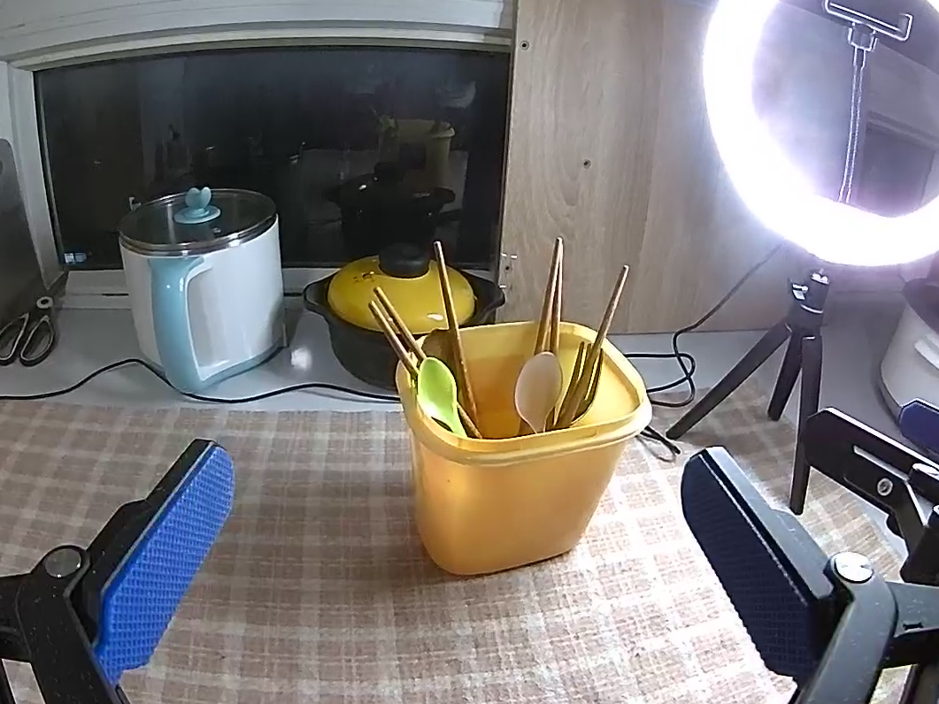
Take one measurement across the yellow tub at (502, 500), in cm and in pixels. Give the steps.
True size ~ 13.3 cm
Opposite edges: (414, 459), (642, 427)
Size in the image = sqrt((642 - 414)**2 + (459 - 427)**2) = 230 px
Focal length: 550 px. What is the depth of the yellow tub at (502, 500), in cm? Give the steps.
Depth = focal length * true size / size in the image = 550 * 13.3 / 230 = 31.8 cm
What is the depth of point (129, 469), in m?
0.39
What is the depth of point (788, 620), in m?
0.06
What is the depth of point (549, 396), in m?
0.35
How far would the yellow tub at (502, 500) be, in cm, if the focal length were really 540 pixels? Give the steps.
Depth = focal length * true size / size in the image = 540 * 13.3 / 230 = 31.2 cm
